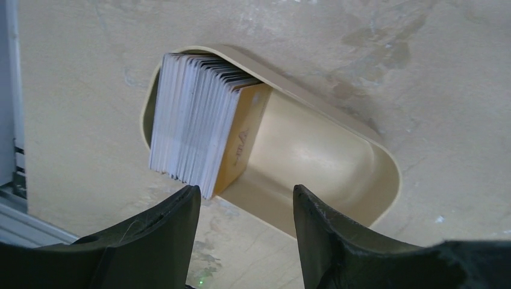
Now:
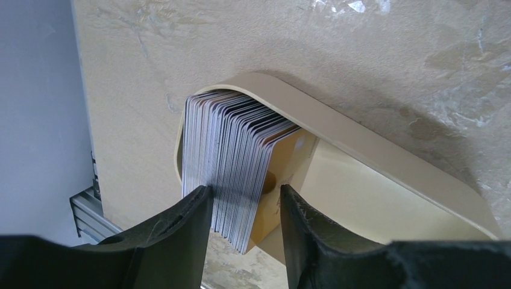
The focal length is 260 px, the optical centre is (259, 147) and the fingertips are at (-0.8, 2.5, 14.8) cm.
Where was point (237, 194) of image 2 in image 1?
[206, 140]
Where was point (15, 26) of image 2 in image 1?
out of view
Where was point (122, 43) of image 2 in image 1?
[74, 14]
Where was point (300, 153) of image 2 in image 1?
[255, 109]
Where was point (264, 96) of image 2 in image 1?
[230, 55]
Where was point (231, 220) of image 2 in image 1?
[199, 166]
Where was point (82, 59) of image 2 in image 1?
[19, 29]
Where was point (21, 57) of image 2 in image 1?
out of view
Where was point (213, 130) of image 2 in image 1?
[188, 81]
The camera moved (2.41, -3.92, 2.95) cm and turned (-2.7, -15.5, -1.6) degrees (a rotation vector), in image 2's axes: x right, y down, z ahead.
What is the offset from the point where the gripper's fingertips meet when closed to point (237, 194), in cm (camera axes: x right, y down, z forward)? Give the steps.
Match in image 1: (206, 140)
Lens distortion: small
Without the rotation = (206, 140) rotated by (2.7, 15.5, 1.6) degrees = (277, 127)
Parallax in y = 127 - 194 = -67 px
Pixels from centre = 127 - 147 = -20 px
Depth = (focal length · move down - pixels from centre · move ahead) / parallax = (260 · (-3.92) - (-20) · 2.95) / (-67) = (-1019.2 - (-59)) / (-67) = -960.2 / (-67) = 14.3 cm
Right of the camera = (x - centre x) · depth / focal length = (237 - 259) · 14.3 / 260 = -1.2 cm
Down from the camera = (y - centre y) · depth / focal length = (194 - 147) · 14.3 / 260 = 2.6 cm
From the fingertips = (right, down, depth) - fingertips = (-1.2, 2.6, 14.3) - (-0.8, 2.5, 14.8) = (-0.4, 0.1, -0.5) cm
Would closing now pinch that exact spot? yes
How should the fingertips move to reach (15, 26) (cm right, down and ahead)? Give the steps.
Match in image 1: out of view, so can't triangulate
Estimated depth ≈ 23.0 cm
Right of the camera ≈ -21.8 cm
Down from the camera ≈ -10.8 cm
From the fingertips = (right, down, depth) - fingertips = (-21.8, -10.8, 23.0) - (-0.8, 2.5, 14.8) = (-21.0, -13.3, 8.2) cm
Would closing now pinch that exact spot? no
